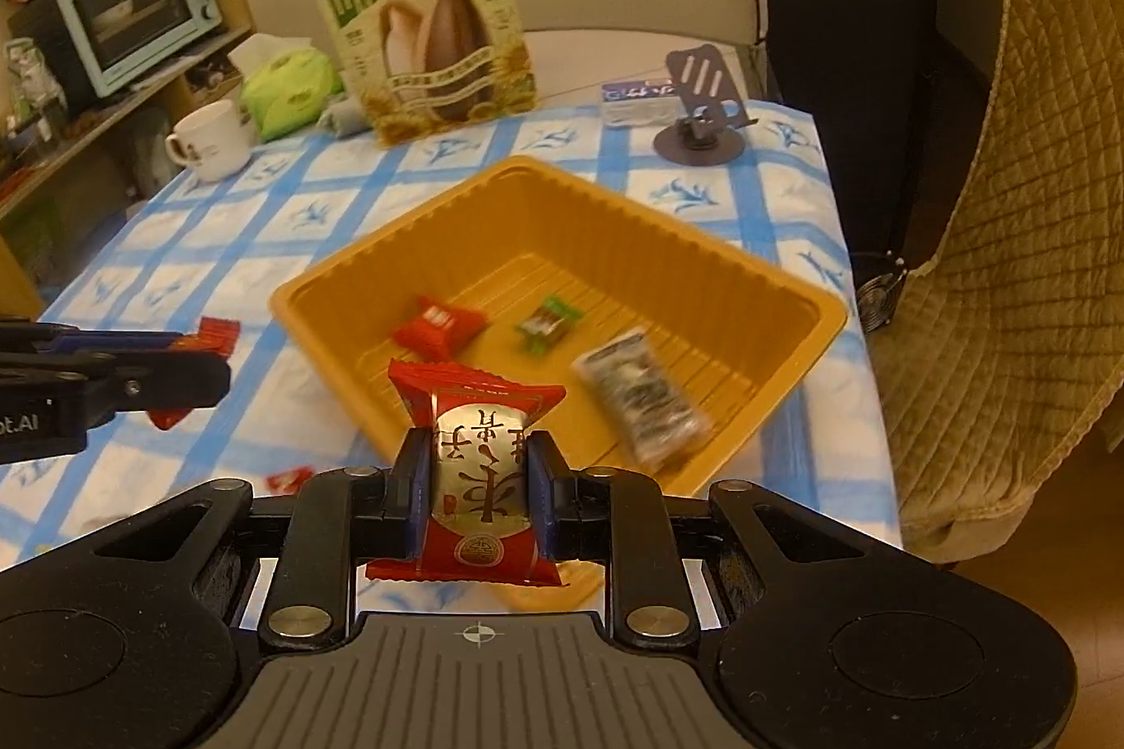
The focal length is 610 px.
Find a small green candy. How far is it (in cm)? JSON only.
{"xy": [547, 320], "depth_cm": 38.7}
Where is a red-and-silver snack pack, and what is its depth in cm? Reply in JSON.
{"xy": [480, 470], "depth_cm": 12.7}
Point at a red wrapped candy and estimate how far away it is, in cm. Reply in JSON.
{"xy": [439, 327], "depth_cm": 38.4}
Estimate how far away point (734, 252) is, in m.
0.320
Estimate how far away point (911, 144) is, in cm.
82.9
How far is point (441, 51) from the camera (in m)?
0.611
